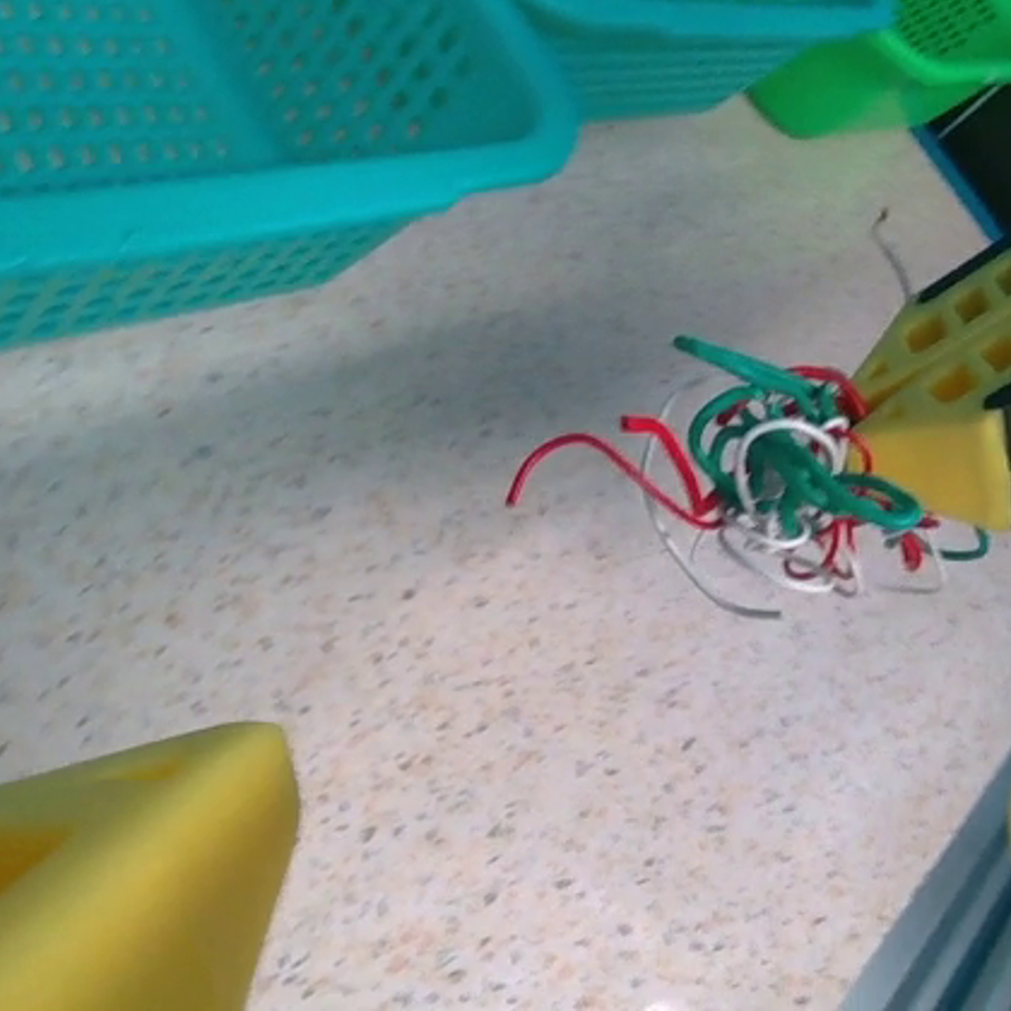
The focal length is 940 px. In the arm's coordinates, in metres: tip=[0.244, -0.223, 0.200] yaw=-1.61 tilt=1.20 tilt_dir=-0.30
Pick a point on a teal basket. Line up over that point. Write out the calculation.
Teal basket: pixel (172, 83)
Spot straight below the gripper: (209, 974)
Error right in the picture ≈ -0.092 m
Error up in the picture ≈ 0.265 m
Picture right, in the arm's axes = (cos(yaw), sin(yaw)) = (cos(-1.61), sin(-1.61)) = (-0.039, -0.999)
Picture up, in the arm's axes = (-sin(yaw), cos(yaw)) = (0.999, -0.039)
Move = error right × picture right + error up × picture up = -0.092 × (-0.039, -0.999) + 0.265 × (0.999, -0.039) = (0.268, 0.082) m
New position = tip + move = (0.244, -0.223) + (0.268, 0.082) = (0.512, -0.141) m
Length of the move = √(0.268² + 0.082²) = 0.280 m
Lined up before the move (within 0.02 m)? 0.280 ≥ 0.02, so no
